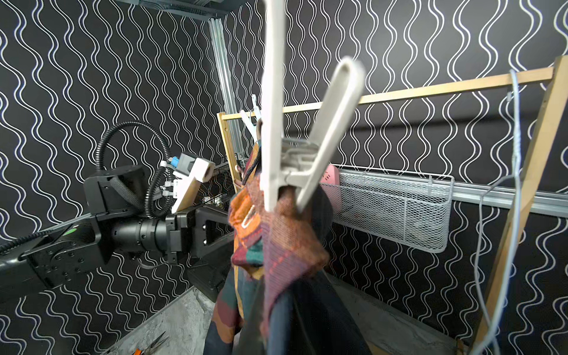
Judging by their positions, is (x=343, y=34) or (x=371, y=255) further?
(x=371, y=255)

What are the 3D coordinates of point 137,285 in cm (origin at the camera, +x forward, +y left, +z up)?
(70.5, 49.4, -36.6)

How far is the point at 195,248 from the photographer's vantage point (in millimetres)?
305

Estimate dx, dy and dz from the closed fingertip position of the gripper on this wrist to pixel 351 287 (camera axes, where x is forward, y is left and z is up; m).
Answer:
(0.605, -0.262, -0.320)

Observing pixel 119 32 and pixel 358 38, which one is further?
pixel 119 32

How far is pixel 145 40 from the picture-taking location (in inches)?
24.93

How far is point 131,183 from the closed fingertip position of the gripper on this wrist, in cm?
29.7

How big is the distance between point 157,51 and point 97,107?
25.2 centimetres

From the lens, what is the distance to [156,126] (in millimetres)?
684

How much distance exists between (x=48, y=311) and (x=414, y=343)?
1001 millimetres

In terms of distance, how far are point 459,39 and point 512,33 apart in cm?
6.9

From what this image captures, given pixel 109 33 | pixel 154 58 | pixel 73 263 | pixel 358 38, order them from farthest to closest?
pixel 154 58, pixel 109 33, pixel 358 38, pixel 73 263

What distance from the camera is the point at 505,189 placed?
15.27 inches

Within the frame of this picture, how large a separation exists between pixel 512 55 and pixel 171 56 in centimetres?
87.5

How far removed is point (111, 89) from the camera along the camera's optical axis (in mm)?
585

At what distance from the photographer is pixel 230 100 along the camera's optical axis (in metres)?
0.87

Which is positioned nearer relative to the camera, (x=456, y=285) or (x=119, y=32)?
(x=456, y=285)

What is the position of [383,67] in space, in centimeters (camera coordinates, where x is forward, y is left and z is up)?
(48.2, -26.0, 24.3)

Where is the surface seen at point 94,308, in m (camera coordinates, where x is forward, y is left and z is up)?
(0.626, 0.575, -0.393)

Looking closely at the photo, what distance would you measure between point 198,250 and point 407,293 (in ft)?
2.06

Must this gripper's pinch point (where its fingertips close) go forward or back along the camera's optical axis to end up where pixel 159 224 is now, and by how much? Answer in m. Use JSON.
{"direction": "forward", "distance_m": 0.201}

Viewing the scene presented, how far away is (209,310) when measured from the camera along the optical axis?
2.278 ft

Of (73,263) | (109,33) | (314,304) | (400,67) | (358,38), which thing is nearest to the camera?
(314,304)

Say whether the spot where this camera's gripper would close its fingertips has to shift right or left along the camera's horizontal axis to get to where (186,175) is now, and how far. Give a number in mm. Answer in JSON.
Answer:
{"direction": "left", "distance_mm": 121}

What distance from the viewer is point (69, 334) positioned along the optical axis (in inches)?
23.32

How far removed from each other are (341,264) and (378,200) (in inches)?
15.60

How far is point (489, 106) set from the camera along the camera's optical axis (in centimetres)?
38.4
